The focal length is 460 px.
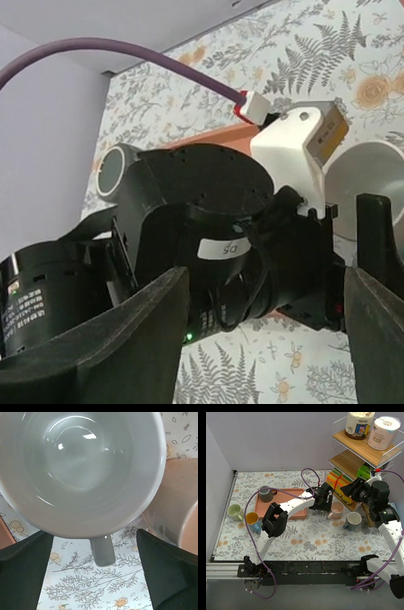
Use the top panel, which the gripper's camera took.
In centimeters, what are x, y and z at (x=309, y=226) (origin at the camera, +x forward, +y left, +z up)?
(29.1, -6.9, -1.5)

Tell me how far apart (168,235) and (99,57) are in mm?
816

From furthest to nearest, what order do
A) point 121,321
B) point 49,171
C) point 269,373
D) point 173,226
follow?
point 49,171 → point 269,373 → point 173,226 → point 121,321

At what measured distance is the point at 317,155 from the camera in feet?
0.935

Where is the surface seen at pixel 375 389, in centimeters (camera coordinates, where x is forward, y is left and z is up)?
(9.8, -3.9, -4.2)

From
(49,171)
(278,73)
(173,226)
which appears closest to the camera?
(173,226)

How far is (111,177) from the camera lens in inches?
25.39

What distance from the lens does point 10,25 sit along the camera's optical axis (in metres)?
0.903

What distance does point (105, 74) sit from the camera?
1030mm

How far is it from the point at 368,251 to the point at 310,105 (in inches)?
4.02

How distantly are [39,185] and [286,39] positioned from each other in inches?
21.46

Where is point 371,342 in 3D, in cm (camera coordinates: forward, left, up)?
(10.2, -3.9, -3.3)

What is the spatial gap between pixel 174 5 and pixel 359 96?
38.5 centimetres

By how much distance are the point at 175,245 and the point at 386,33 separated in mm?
406

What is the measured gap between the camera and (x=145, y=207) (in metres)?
0.212

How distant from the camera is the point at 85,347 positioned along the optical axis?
0.087 m

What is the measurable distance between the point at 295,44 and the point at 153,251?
0.466 meters

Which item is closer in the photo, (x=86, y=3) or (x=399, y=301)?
(x=399, y=301)

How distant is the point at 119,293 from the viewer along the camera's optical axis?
25.1cm

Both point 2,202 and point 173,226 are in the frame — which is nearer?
point 173,226

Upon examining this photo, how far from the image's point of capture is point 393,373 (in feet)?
0.275

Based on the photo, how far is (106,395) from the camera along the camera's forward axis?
79 mm

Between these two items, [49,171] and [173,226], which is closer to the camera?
[173,226]
